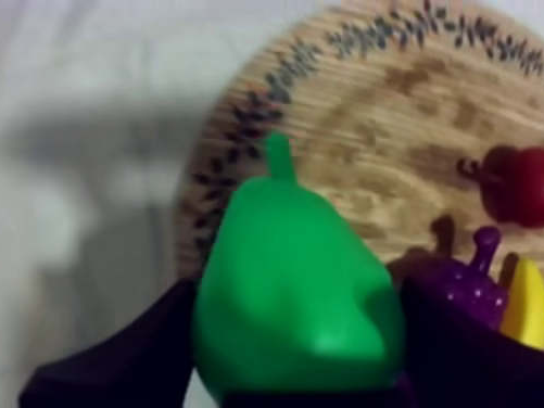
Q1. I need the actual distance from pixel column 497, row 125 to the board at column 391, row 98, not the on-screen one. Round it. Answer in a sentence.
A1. Taking depth into account, pixel column 497, row 125 and the board at column 391, row 98 are 8 centimetres apart.

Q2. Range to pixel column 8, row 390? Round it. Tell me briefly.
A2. The depth of pixel column 8, row 390 is 23 centimetres.

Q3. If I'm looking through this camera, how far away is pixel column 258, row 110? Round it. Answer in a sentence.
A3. Pixel column 258, row 110 has a depth from the camera of 23 centimetres.

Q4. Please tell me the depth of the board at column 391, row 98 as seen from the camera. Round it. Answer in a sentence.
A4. The camera is separated from the board at column 391, row 98 by 24 centimetres.

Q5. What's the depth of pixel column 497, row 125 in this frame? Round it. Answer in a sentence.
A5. In this image, the depth of pixel column 497, row 125 is roughly 24 centimetres.

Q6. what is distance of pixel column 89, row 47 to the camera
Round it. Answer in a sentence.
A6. The camera is separated from pixel column 89, row 47 by 22 centimetres.

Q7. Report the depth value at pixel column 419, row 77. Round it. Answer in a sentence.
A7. From the viewpoint of this photo, pixel column 419, row 77 is 23 centimetres away.

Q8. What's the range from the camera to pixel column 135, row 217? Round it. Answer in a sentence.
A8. Seen from the camera, pixel column 135, row 217 lies at a depth of 23 centimetres.

